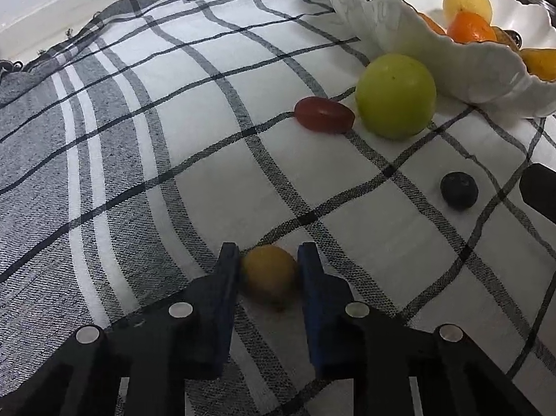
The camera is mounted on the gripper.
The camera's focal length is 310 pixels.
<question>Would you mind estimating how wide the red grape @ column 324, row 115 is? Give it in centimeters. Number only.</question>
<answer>2</answer>
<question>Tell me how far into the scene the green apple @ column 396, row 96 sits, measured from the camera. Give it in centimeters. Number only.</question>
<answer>15</answer>
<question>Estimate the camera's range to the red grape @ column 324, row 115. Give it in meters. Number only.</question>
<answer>0.17</answer>
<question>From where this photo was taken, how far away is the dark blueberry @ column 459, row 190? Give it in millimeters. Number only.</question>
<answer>136</answer>
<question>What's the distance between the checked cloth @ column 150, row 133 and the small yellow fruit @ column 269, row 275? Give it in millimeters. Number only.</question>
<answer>117</answer>
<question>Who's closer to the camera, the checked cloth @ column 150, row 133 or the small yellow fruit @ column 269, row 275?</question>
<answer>small yellow fruit</answer>
